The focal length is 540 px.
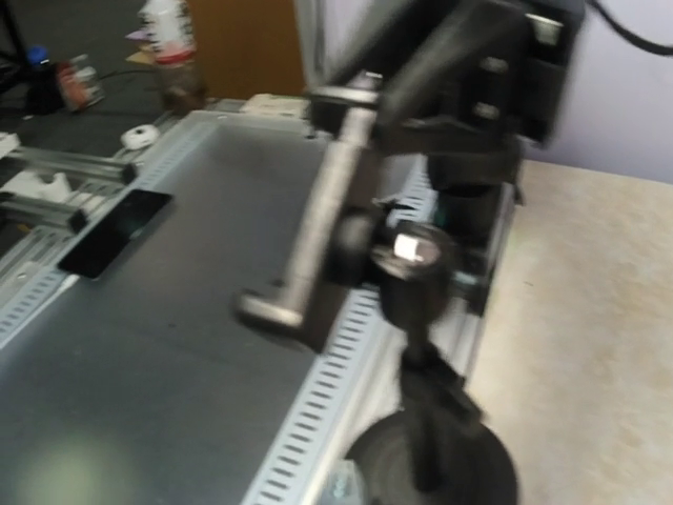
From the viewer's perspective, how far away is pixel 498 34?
7.40 inches

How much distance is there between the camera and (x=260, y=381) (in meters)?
0.46

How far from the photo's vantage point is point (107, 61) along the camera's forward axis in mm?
3466

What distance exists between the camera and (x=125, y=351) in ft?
1.65

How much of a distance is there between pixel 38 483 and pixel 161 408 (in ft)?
0.41

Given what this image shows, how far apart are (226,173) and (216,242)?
5.80 inches

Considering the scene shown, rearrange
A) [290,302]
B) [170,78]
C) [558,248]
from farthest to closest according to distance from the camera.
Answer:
[170,78] → [558,248] → [290,302]

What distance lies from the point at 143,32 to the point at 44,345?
8.049 ft

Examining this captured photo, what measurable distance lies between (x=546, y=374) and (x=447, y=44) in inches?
13.48

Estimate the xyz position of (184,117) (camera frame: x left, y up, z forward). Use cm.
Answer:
(24.8, 22.9, 87.7)

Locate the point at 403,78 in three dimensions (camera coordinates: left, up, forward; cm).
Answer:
(-2.5, 6.1, 18.2)

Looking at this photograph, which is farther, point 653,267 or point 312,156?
point 312,156

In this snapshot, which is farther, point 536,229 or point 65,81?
point 65,81

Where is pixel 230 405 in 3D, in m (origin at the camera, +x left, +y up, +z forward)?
(0.086, -0.131, 0.448)

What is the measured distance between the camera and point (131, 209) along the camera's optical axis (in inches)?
26.36

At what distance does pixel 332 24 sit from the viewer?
712 millimetres

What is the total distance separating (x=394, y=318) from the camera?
0.17 m

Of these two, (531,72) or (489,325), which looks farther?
(489,325)

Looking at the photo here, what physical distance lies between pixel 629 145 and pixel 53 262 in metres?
0.76

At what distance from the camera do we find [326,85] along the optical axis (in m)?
0.19

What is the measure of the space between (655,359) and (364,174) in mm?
401

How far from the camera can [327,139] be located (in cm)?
76.4

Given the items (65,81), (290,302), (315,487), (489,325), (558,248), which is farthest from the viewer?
(65,81)
